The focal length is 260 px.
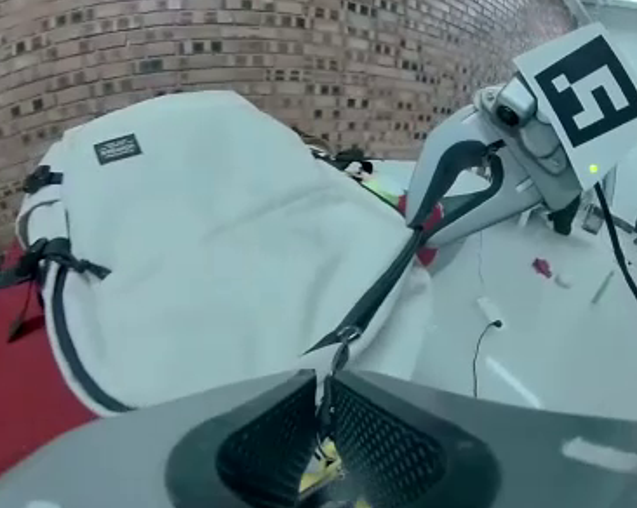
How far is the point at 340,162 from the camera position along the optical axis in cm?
33.9

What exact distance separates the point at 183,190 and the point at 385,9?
58.69 inches

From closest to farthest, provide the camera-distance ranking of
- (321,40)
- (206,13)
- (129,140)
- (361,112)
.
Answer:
1. (129,140)
2. (206,13)
3. (321,40)
4. (361,112)

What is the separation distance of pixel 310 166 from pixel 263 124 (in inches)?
3.46

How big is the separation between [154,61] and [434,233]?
45.34 inches

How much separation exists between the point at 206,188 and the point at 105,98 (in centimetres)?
101.2

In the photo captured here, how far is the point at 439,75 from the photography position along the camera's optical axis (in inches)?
53.44

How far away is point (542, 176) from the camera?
0.15 m

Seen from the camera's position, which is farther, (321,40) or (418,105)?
(418,105)

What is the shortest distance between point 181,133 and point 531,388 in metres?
1.35

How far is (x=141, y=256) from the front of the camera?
189 millimetres

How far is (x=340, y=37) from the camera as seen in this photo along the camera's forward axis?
101.4 cm

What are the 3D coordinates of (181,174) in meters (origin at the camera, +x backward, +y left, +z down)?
(-0.231, 0.132, -0.076)

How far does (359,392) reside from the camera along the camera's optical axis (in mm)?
87

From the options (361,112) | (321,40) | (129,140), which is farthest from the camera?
(361,112)

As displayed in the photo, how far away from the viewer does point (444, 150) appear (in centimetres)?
18.9

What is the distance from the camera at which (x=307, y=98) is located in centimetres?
111.7

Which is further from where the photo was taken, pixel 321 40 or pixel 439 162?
pixel 321 40

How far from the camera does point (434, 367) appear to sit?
0.96 metres

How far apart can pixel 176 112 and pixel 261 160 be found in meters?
0.13

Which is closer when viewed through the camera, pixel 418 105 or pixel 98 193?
pixel 98 193

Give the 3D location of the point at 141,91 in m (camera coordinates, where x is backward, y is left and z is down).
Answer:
(-0.796, 0.682, -0.622)

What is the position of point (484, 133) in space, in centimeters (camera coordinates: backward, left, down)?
(-16.8, -12.6, -9.0)
